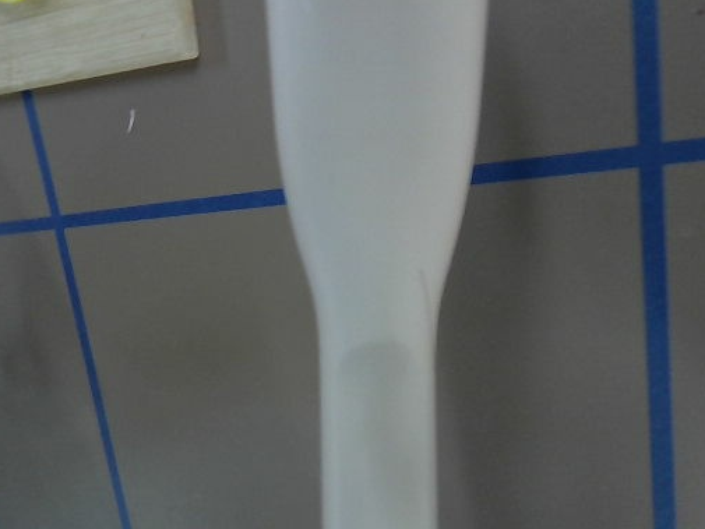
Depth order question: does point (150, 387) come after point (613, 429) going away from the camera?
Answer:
yep
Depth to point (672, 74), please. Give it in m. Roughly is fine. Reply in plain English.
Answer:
The camera is 0.28 metres from point (672, 74).
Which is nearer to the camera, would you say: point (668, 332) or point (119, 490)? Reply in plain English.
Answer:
Should be point (668, 332).
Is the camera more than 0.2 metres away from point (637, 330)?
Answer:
yep
